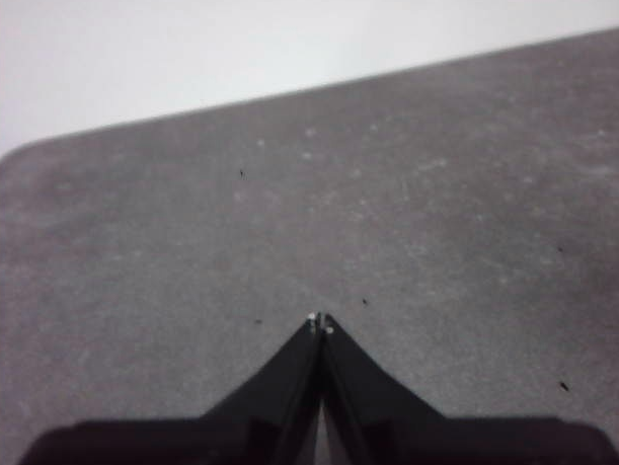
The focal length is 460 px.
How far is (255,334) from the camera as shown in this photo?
0.299 meters

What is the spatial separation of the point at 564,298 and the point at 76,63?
690mm

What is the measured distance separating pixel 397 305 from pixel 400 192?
15.4 centimetres

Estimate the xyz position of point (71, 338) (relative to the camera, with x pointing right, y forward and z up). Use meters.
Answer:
(-0.164, 0.323, -0.074)

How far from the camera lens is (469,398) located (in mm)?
238

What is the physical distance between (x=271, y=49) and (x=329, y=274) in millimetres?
488

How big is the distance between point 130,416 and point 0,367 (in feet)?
0.382

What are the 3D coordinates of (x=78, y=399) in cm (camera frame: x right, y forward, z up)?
(-13.7, 27.7, -9.9)

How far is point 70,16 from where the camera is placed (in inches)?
25.35

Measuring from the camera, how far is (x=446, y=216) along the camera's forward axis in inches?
15.07

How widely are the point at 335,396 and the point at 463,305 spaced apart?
8.61 inches

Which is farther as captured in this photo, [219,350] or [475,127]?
[475,127]

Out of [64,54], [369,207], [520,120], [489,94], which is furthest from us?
[64,54]

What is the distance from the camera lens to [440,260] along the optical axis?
33.5 cm

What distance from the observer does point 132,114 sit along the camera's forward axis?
28.51 inches

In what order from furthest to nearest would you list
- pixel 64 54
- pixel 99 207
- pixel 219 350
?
pixel 64 54
pixel 99 207
pixel 219 350

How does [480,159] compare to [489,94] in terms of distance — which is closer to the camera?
[480,159]

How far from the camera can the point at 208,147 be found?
1.947 feet

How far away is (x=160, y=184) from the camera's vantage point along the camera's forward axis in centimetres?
51.6

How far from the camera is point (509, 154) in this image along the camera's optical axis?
46.0 centimetres

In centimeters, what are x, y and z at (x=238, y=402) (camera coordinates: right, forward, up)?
(-1.3, 8.4, -3.1)

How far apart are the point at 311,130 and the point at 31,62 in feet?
1.361

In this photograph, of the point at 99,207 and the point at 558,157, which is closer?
the point at 558,157
